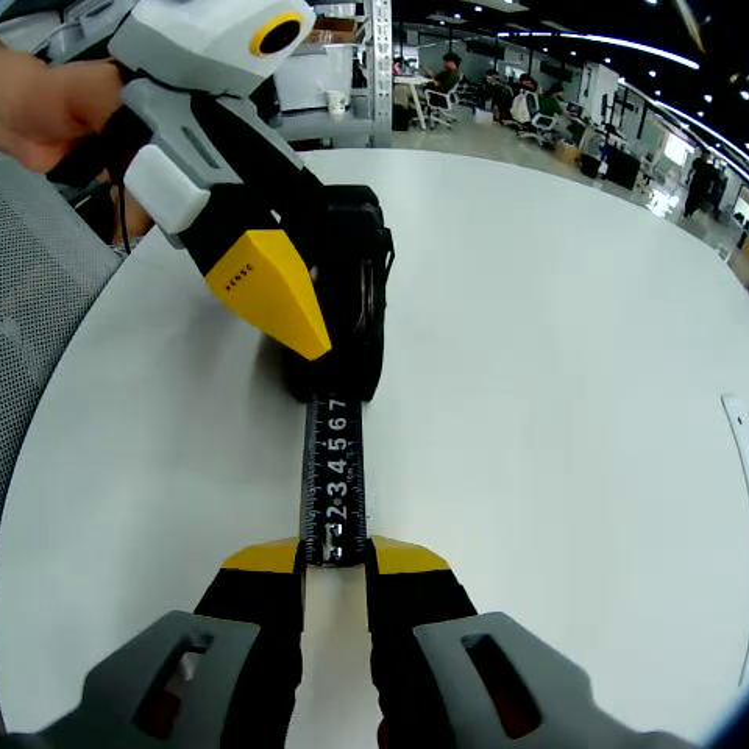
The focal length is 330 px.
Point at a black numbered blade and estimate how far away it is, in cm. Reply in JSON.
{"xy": [333, 451], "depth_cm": 12.7}
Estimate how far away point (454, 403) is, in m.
0.157
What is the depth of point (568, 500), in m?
0.121
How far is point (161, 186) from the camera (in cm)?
8.2
